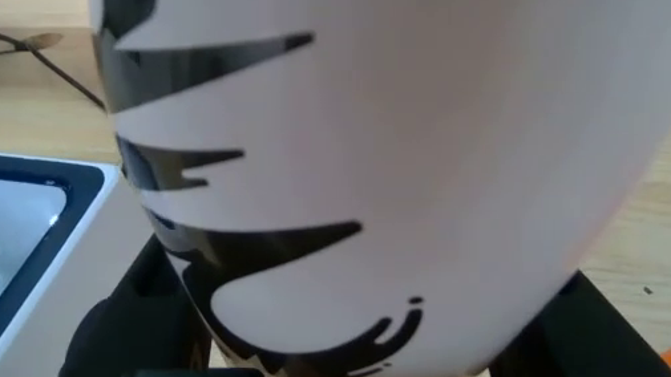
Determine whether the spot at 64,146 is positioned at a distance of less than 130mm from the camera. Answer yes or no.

no

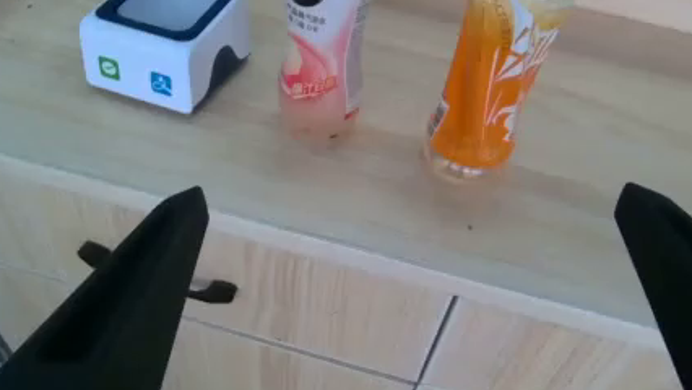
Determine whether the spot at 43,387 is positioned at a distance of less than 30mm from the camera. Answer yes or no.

no

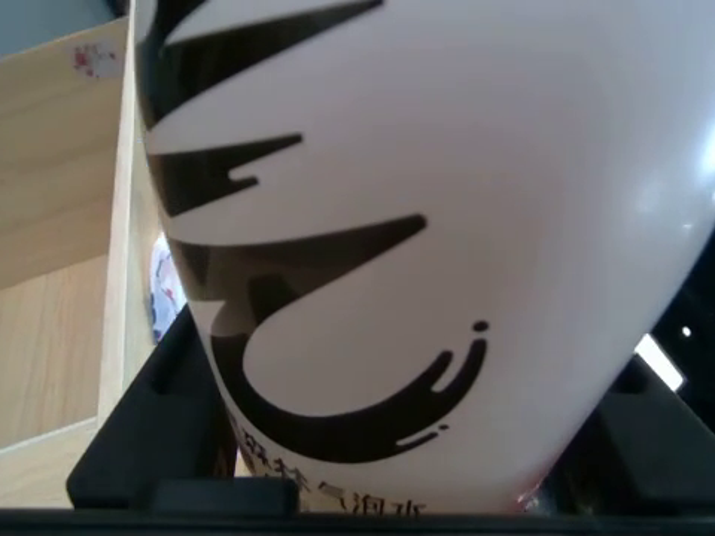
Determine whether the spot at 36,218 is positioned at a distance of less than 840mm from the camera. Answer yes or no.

no

